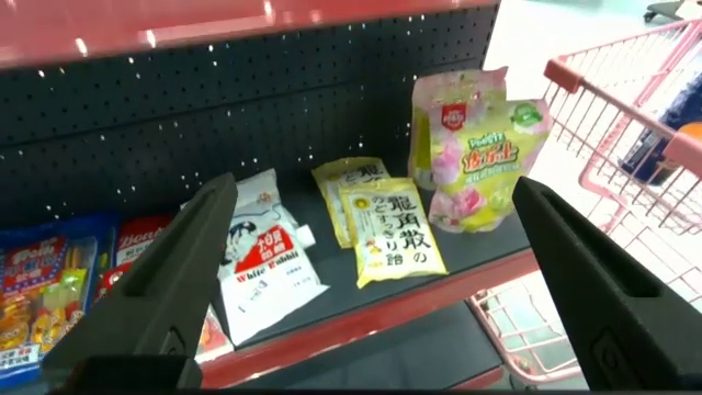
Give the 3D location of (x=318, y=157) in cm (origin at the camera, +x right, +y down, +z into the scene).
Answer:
(-5.6, -8.3, 65.3)

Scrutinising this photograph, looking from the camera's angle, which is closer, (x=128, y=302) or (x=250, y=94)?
(x=128, y=302)

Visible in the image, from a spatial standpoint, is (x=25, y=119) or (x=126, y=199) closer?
(x=25, y=119)

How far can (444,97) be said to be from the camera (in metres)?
0.516

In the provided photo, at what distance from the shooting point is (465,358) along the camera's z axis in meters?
0.824

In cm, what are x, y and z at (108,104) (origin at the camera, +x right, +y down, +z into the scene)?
(-32.2, -13.2, 47.8)

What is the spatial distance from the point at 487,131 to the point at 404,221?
7.00 inches

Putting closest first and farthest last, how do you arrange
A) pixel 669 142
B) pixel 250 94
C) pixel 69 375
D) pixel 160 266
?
pixel 69 375 < pixel 160 266 < pixel 669 142 < pixel 250 94

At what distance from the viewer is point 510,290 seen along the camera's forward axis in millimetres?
962

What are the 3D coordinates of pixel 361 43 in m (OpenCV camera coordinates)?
(0.018, -0.244, 0.548)

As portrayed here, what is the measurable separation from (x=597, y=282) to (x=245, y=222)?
0.483 metres

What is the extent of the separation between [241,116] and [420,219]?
0.320m

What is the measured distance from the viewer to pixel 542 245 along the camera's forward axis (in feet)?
0.374

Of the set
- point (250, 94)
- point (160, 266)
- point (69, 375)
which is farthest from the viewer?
point (250, 94)

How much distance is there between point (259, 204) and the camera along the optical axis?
1.789 ft

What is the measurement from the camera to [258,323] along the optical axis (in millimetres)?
460

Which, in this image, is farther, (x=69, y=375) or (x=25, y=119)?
(x=25, y=119)

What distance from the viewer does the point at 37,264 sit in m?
0.486

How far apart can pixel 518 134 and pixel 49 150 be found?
2.101 feet

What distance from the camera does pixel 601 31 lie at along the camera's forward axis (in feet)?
8.510

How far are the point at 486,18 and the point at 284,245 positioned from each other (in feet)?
1.626

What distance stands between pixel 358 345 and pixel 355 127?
502mm

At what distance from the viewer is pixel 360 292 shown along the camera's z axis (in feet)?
1.637
